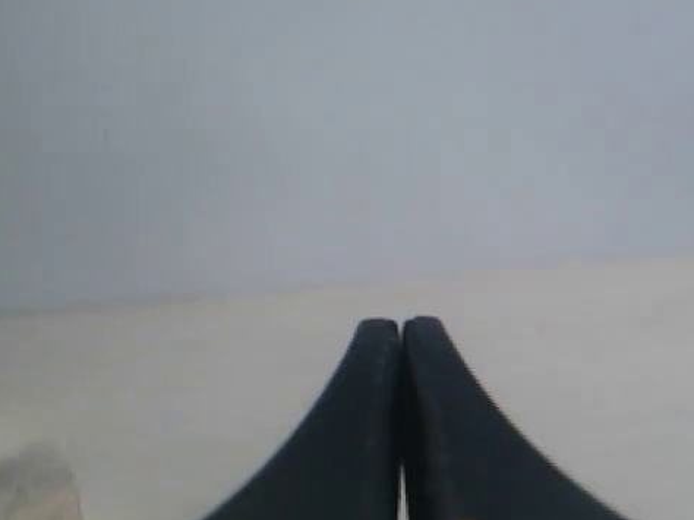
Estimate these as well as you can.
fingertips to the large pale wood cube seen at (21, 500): 358 mm
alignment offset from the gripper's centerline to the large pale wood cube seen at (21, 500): left: 194 mm, down: 223 mm
